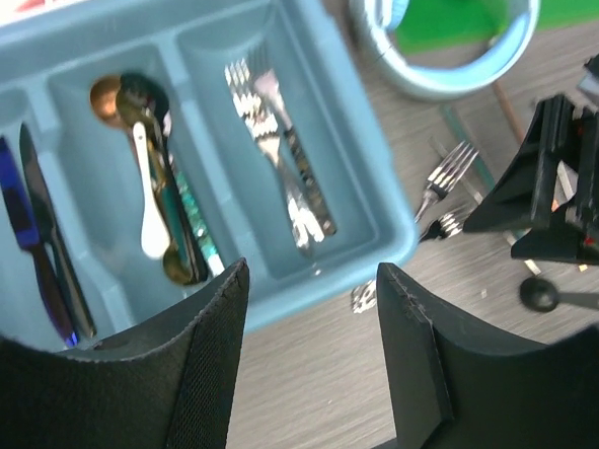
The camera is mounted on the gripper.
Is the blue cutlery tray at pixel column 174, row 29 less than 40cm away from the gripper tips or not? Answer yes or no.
Yes.
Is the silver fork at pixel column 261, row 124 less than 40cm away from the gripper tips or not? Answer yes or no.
Yes.
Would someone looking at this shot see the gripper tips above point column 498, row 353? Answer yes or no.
Yes.
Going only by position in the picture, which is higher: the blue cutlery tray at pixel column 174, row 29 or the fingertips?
The blue cutlery tray at pixel column 174, row 29.
